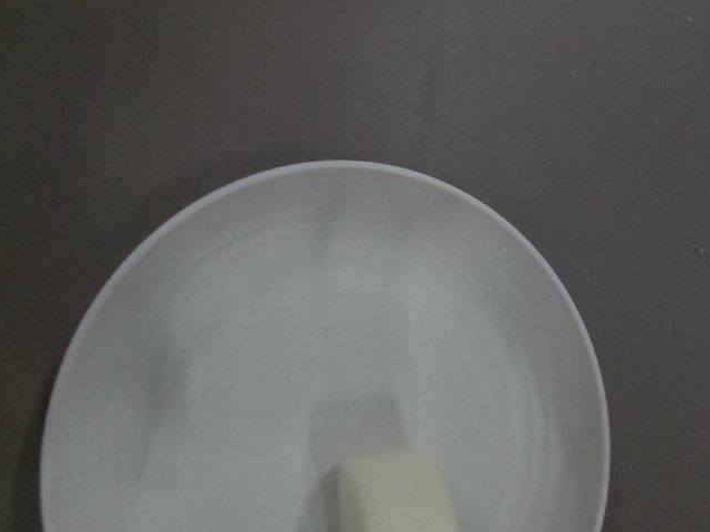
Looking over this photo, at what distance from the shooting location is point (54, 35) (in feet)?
0.64

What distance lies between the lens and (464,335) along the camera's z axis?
21.3 cm

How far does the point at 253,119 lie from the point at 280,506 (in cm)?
14.9

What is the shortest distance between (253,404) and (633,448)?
6.83 inches

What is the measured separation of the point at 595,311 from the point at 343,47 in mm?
166

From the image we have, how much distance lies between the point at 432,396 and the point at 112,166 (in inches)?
5.97

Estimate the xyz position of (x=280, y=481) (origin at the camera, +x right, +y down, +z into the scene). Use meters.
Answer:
(-0.027, 0.079, 0.189)

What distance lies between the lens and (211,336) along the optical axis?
18.7 centimetres

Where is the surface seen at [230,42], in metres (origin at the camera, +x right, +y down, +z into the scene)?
(-0.051, -0.092, 0.214)

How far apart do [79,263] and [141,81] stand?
7.4 centimetres

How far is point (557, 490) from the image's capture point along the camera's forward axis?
0.20 meters

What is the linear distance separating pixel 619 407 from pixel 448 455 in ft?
0.29

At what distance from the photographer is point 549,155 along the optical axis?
0.25 m

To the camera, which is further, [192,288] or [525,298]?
[525,298]

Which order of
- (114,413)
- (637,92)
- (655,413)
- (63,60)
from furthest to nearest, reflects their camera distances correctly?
(637,92) > (655,413) > (63,60) > (114,413)

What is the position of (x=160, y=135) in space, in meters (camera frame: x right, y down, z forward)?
(-0.075, -0.050, 0.201)

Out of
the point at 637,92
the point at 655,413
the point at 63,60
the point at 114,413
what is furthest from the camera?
the point at 637,92

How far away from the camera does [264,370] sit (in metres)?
0.19

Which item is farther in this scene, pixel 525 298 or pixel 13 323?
pixel 525 298

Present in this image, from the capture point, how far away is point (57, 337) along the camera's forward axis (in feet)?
0.59

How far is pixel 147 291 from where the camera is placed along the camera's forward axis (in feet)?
0.56

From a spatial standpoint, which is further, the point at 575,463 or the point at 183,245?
the point at 575,463

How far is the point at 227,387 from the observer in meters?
0.19
